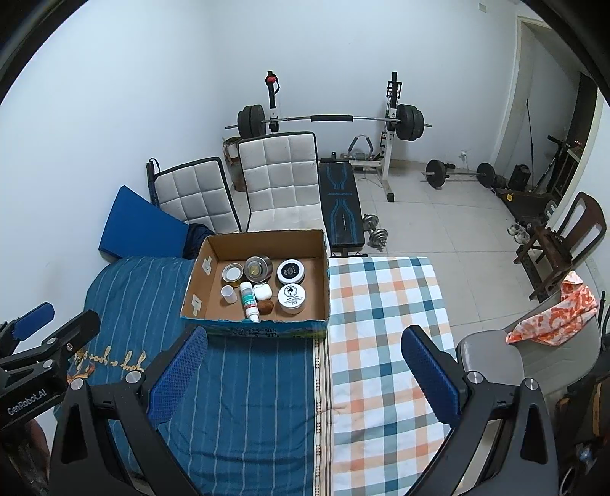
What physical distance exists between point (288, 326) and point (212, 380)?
0.784 ft

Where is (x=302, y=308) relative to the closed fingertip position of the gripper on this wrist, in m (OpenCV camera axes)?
(-0.006, 0.083, 0.427)

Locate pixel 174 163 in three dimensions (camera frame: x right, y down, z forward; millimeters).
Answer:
(-742, -542, 1111)

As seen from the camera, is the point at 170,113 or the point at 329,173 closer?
the point at 170,113

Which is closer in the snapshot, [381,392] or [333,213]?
[381,392]

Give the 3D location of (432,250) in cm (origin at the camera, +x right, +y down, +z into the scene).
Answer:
(92.2, -5.9, 151.7)

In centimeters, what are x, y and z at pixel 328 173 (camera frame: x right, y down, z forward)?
(19.4, -67.9, 180.0)

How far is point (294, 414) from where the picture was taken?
0.418m

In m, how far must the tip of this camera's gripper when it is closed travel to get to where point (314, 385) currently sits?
0.405

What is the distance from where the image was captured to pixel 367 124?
1.807 metres

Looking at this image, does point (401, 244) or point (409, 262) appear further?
point (401, 244)

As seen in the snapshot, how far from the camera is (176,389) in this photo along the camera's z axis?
0.239 ft

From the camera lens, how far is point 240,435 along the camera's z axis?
1.271 feet

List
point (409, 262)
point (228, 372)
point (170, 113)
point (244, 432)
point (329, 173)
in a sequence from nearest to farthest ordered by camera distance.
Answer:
point (244, 432) → point (228, 372) → point (409, 262) → point (170, 113) → point (329, 173)

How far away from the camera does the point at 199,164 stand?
92.7 centimetres

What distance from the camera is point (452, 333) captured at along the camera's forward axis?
1.122 m

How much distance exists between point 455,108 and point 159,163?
2.443 metres

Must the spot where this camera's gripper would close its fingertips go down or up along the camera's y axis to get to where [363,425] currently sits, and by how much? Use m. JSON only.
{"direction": "down", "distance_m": 0.313}

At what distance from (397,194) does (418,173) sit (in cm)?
52.1

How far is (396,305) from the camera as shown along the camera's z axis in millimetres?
559

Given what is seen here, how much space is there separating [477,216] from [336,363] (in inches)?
80.74

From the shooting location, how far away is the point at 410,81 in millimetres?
1441

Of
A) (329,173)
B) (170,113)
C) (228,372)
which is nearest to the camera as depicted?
(228,372)

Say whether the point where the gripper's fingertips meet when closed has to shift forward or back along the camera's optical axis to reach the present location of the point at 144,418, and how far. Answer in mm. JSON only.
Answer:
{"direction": "back", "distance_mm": 85}

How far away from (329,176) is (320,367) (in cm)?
159.6

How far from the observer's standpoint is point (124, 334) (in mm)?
521

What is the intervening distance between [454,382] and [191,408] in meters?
0.569
